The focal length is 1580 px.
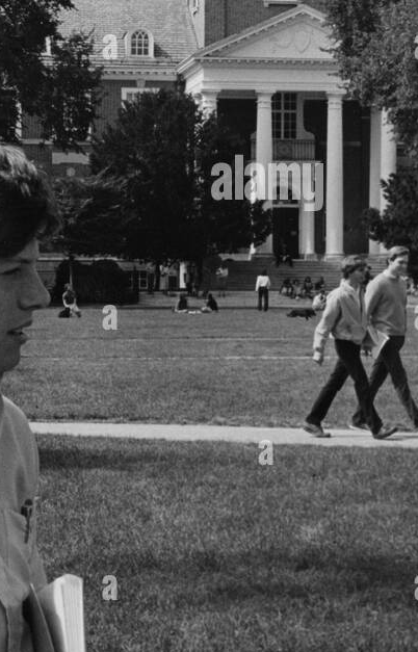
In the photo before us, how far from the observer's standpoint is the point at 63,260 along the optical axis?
51111mm

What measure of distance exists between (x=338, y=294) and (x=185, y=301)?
26753 mm

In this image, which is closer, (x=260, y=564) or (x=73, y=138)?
(x=260, y=564)

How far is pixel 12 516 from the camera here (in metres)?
2.76

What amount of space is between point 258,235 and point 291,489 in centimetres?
4410

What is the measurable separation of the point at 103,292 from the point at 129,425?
31296 mm

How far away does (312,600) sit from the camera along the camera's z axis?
7.72m

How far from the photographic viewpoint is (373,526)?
31.7 ft

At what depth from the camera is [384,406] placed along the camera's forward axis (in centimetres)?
1770

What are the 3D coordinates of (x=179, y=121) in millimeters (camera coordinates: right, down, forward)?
(-1009, -6936, 53350)

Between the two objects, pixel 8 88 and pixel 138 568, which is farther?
pixel 8 88

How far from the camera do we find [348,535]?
9.39 m

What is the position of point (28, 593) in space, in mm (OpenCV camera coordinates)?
(-305, 451, 2725)

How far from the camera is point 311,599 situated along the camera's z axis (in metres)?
7.74

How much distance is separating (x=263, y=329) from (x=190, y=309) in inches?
380

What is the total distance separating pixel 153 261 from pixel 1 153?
1954 inches

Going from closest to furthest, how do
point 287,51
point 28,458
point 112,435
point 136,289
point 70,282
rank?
point 28,458, point 112,435, point 70,282, point 136,289, point 287,51

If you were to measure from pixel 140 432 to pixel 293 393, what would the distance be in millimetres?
4314

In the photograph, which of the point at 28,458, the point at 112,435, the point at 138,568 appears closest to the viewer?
the point at 28,458

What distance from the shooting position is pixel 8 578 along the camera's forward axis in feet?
8.76

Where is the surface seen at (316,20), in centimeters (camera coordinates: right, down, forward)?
(478, -1359, 6962)

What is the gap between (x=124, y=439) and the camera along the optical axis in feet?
46.0
